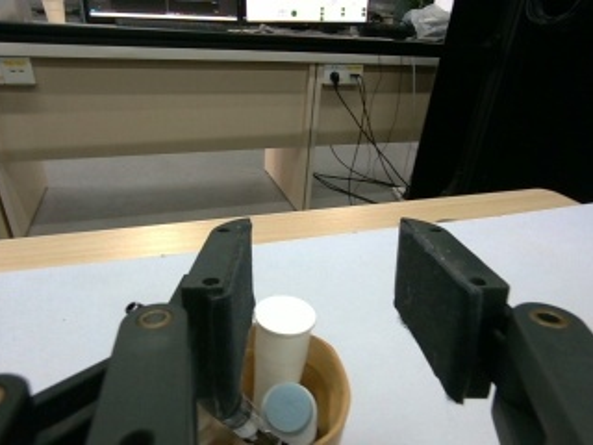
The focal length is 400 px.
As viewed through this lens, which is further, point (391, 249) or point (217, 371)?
point (391, 249)

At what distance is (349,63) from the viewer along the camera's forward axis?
5.610 feet

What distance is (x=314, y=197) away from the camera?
2.13 m

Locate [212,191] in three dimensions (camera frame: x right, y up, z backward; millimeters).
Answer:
(-451, 164, -2138)

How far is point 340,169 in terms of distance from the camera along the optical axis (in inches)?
84.90

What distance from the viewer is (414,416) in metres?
0.25

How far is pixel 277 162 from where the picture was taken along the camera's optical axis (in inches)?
88.40

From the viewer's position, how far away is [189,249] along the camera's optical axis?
1.412 feet

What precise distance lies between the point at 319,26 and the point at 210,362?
90.47 inches

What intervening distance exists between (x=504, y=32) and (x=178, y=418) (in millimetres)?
1601

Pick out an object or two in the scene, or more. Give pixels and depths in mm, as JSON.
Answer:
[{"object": "white cylinder", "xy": [280, 338], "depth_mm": 165}, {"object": "wooden bowl", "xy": [334, 384], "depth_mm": 178}]

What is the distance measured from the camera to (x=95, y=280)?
341 mm

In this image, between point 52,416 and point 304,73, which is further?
point 304,73

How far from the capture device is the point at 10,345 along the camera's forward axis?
27.1 cm

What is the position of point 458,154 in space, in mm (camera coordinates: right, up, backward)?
(632, 264, -1570)

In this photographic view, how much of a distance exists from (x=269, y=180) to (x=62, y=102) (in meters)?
1.16

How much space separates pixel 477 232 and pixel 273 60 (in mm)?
1208

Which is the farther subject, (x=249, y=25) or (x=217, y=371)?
(x=249, y=25)
